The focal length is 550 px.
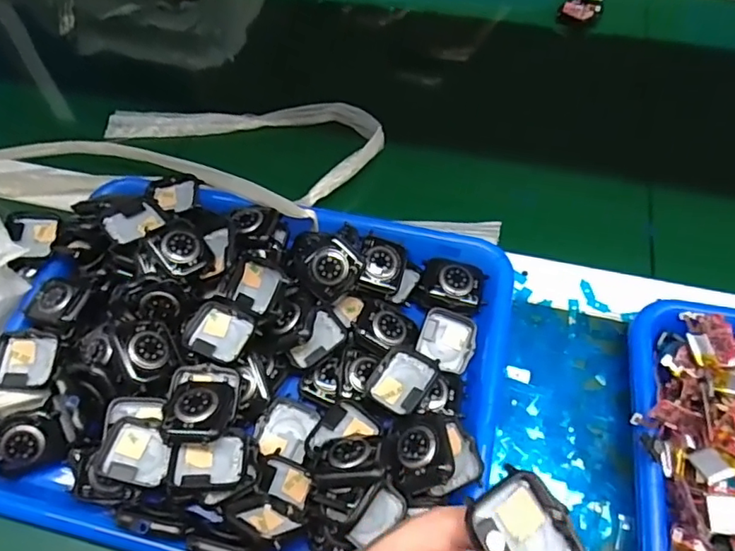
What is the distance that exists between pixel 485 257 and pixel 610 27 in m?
0.347

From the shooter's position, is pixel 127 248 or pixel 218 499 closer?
pixel 218 499

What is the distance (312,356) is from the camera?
1.217 feet

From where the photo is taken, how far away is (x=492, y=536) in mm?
201

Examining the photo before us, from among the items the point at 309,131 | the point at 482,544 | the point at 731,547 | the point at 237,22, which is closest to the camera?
the point at 482,544

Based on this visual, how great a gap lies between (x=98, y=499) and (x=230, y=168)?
1.033ft

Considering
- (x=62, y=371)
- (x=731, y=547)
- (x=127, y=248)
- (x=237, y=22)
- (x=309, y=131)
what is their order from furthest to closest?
(x=237, y=22) → (x=309, y=131) → (x=127, y=248) → (x=62, y=371) → (x=731, y=547)

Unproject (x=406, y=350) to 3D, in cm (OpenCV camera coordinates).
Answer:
(2.5, 4.9, 36.0)

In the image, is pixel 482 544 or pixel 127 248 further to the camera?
pixel 127 248

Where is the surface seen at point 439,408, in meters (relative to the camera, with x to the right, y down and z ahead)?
(0.045, 0.083, 0.343)

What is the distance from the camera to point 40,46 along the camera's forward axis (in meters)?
0.911

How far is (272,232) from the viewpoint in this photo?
1.307 feet

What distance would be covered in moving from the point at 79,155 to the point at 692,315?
49.5 cm

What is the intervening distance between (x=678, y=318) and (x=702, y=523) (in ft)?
0.436

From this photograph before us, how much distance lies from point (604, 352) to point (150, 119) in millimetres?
436

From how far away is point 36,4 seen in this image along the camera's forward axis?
31.25 inches

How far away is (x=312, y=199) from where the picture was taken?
43.8 cm

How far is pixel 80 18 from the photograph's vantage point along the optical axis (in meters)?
0.782

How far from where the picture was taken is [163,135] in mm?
511

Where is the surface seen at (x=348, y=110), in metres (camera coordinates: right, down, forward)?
(-0.018, -0.149, 0.493)

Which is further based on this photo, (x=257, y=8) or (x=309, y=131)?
(x=257, y=8)

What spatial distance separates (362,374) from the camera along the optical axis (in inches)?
14.05

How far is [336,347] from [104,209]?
0.191 metres
